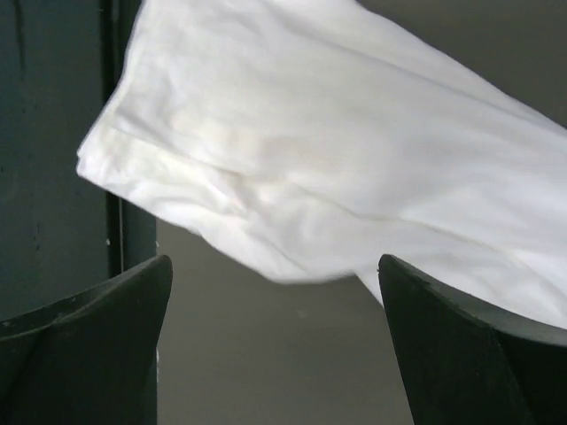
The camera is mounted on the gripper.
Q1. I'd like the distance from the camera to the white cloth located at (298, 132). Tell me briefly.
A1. Depth: 23.5 cm.

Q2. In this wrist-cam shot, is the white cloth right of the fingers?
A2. Yes.

